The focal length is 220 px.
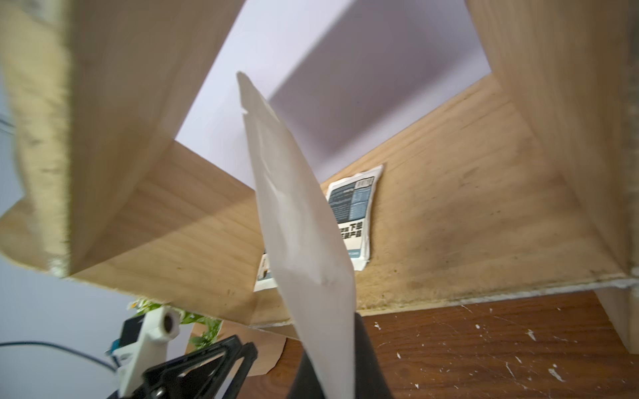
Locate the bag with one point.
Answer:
(297, 221)

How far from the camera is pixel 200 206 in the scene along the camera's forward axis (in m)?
0.335

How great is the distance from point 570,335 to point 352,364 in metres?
0.348

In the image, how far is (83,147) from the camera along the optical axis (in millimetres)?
119

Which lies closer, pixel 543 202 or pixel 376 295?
pixel 543 202

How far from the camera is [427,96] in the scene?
404 millimetres

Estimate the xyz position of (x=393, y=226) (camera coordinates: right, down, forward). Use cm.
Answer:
(7.7, 2.7, 25.1)

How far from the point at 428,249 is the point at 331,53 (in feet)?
1.122

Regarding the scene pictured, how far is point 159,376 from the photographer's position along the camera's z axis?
0.211m

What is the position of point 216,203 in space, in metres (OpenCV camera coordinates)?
(-0.173, 0.005, 0.356)

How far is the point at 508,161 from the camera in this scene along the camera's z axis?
0.636 feet

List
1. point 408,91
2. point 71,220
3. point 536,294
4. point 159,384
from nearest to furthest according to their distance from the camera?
1. point 536,294
2. point 71,220
3. point 159,384
4. point 408,91

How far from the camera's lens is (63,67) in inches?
3.15

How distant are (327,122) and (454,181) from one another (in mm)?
307

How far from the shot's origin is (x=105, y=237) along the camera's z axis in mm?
245

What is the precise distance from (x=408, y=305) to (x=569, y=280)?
0.336 ft

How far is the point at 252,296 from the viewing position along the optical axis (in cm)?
35.6

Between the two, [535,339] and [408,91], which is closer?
[535,339]
